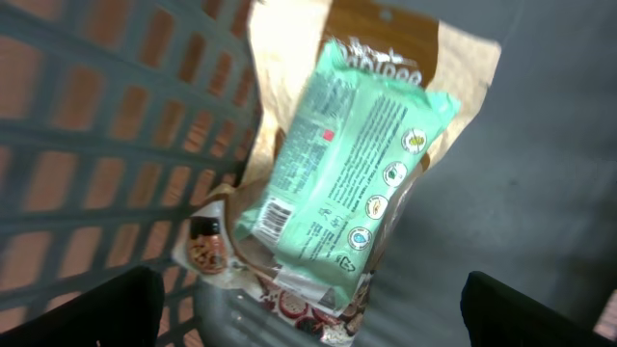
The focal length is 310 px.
Edge to edge, the barcode at (275,215) spans 1.5 centimetres.
The distance separating the teal pouch at (369,120) and the barcode at (275,215) is roughly 7.3 centimetres.
